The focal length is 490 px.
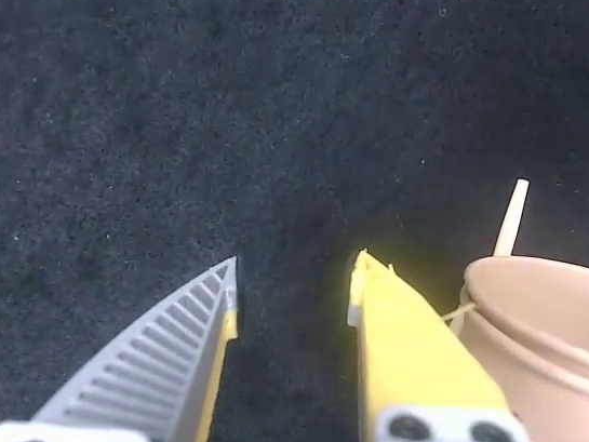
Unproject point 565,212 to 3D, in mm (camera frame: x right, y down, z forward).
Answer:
(97, -3, 176)

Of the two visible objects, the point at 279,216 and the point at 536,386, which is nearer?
the point at 536,386

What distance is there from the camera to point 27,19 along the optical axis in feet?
0.50

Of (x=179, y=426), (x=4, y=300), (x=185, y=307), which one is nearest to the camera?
(x=179, y=426)

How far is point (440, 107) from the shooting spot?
0.550ft

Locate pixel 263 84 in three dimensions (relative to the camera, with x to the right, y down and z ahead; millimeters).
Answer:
(-10, -45, 162)

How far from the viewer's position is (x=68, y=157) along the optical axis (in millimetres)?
159

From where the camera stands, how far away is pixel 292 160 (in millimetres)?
166

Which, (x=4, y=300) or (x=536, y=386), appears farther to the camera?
(x=4, y=300)

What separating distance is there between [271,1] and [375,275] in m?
0.10

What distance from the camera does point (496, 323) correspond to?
12.2cm

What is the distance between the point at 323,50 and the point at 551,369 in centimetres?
11.3

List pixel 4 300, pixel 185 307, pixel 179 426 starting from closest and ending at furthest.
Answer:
pixel 179 426
pixel 185 307
pixel 4 300

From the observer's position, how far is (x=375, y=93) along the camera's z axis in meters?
0.17

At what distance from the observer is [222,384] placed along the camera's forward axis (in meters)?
0.17

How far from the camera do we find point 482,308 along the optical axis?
127 millimetres

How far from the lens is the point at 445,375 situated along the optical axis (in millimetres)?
89

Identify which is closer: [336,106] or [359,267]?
[359,267]

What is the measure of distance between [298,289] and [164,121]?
7.2 cm

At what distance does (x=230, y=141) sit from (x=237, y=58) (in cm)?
2.7

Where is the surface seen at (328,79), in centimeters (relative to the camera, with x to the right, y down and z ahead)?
(1.1, -4.7, 16.3)

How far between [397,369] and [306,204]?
8.5cm

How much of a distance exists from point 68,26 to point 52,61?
12 millimetres
